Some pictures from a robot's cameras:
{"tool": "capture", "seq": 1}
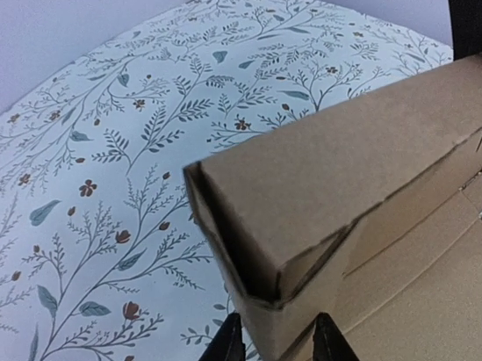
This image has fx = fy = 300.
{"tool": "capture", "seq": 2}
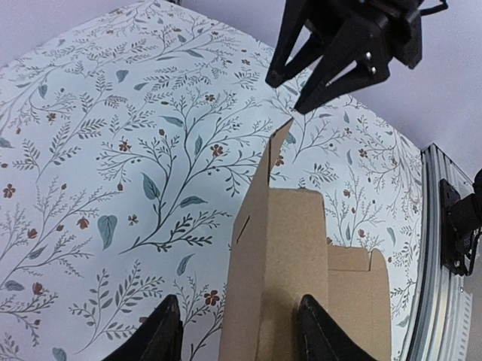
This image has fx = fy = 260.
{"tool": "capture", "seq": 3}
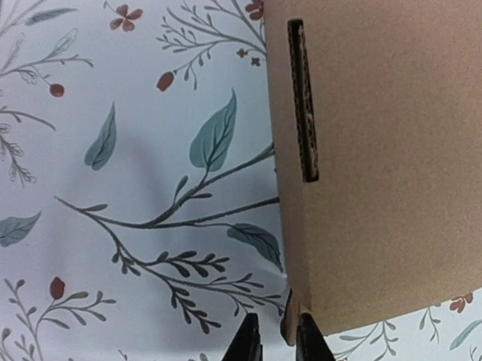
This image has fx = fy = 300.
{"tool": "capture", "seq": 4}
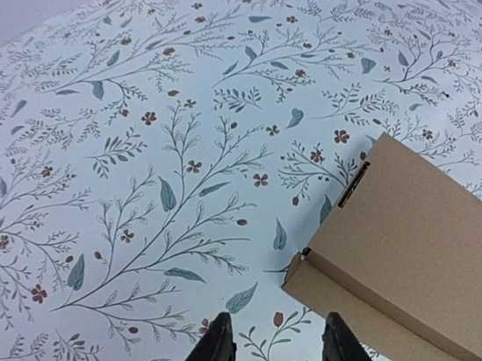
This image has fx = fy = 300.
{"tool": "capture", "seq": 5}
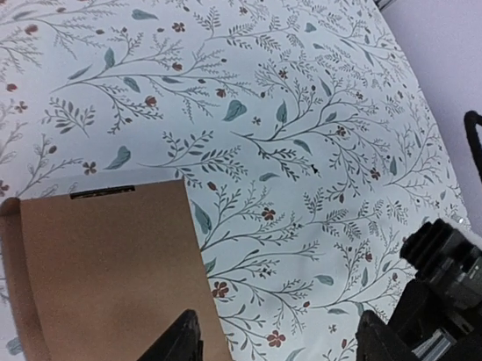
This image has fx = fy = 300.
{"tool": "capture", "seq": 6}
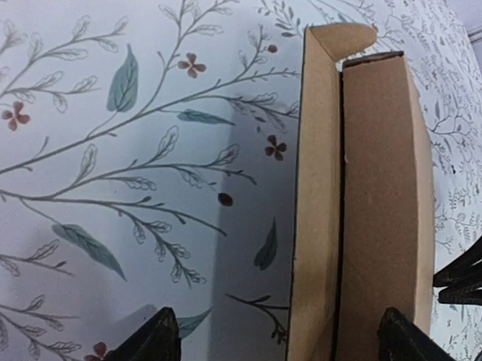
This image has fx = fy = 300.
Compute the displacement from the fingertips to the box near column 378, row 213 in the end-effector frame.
right: 3.8 cm, up: 2.6 cm, forward: 3.2 cm
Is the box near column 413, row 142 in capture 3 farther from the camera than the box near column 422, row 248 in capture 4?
no
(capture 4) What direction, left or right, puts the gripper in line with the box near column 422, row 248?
right
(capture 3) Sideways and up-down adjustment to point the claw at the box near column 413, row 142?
right: 4.2 cm, up: 5.8 cm
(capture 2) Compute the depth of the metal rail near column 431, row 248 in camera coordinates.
32.6 cm
